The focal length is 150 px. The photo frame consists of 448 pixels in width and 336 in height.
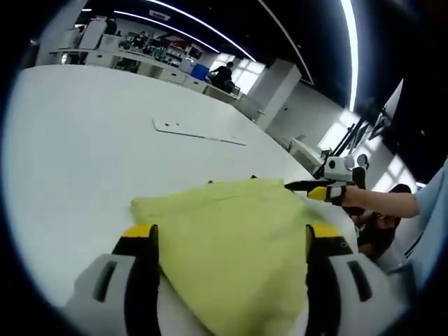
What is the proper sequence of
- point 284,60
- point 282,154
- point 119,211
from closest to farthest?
point 119,211 → point 282,154 → point 284,60

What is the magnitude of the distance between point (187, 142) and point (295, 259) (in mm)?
293

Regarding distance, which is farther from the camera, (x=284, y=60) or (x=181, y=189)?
(x=284, y=60)

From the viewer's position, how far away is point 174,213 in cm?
14.8

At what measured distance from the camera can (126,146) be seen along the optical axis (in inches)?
7.35

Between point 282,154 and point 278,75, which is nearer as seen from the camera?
point 282,154

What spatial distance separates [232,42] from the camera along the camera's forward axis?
391.1cm

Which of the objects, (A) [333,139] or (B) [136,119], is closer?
(B) [136,119]

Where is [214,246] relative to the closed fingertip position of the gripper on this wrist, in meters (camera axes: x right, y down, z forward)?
(-0.014, 0.038, 0.015)

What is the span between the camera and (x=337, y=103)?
351.8 centimetres

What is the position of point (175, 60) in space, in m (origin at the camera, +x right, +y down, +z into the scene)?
(-2.186, -4.127, 4.494)

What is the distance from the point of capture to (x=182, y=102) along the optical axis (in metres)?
0.496

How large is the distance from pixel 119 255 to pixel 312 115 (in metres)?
5.161

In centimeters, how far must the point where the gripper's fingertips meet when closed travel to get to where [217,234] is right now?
4.5

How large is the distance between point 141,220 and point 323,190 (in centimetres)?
32.8

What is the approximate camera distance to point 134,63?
2.901 m

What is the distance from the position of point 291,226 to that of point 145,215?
0.788 feet

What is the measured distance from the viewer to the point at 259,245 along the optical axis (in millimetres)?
172

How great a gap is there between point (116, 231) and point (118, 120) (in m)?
0.220

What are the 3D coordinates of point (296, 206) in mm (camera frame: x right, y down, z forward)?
(152, 98, 306)

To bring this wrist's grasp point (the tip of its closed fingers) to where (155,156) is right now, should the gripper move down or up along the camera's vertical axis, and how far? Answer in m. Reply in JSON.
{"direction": "up", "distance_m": 0.062}

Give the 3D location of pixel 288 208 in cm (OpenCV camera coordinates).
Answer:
(12.1, 9.3, 28.2)

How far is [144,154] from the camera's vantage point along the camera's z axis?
0.643 feet

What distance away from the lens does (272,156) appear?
528 mm

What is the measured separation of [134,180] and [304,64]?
178.26 inches

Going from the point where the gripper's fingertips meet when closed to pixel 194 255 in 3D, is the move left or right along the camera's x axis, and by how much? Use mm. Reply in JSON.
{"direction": "left", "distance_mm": 32}

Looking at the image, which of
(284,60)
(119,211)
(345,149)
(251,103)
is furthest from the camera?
(284,60)
